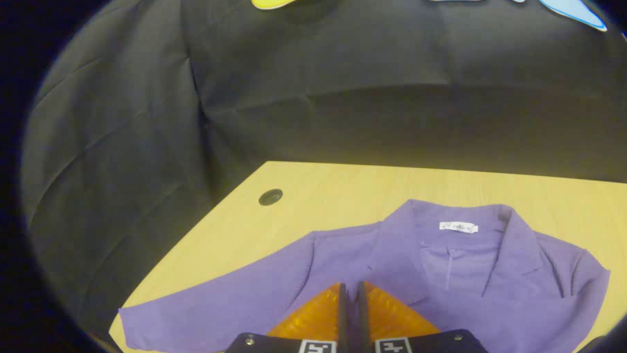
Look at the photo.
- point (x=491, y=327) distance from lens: 107 mm
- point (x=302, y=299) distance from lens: 216 mm
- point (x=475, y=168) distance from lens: 326 mm
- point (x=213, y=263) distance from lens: 325 mm
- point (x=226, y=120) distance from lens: 635 mm
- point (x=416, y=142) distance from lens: 368 mm
